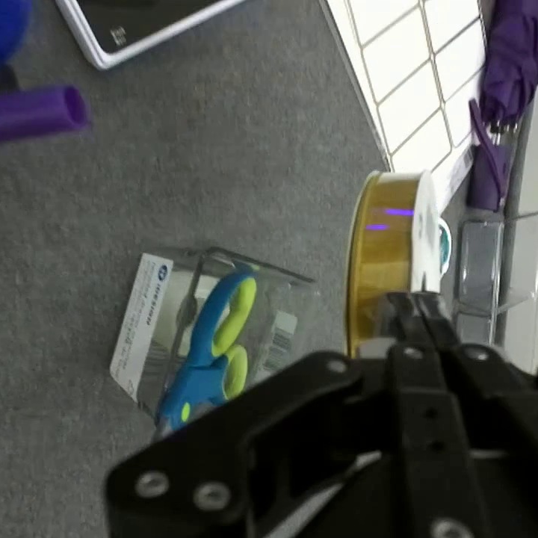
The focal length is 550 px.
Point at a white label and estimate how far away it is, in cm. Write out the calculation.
Pixel: (154, 273)
Edges: (121, 385), (158, 257)
Size in pixels = √((158 − 121)² + (385 − 257)²) = 133 px
Actual size ≈ 8.4 cm
Distance from the camera = focal length × actual size ÷ size in pixels = 550 × 8.4 ÷ 133 = 34.7 cm
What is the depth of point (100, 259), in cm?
32.6
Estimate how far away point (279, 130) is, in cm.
41.1
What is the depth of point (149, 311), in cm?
34.1
